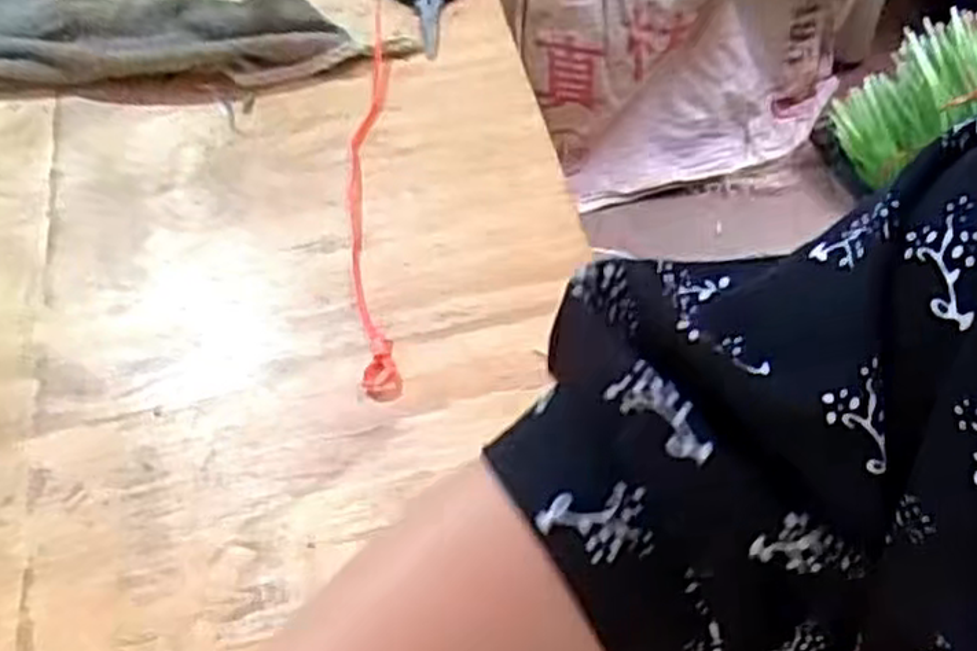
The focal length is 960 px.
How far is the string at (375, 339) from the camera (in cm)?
58.0
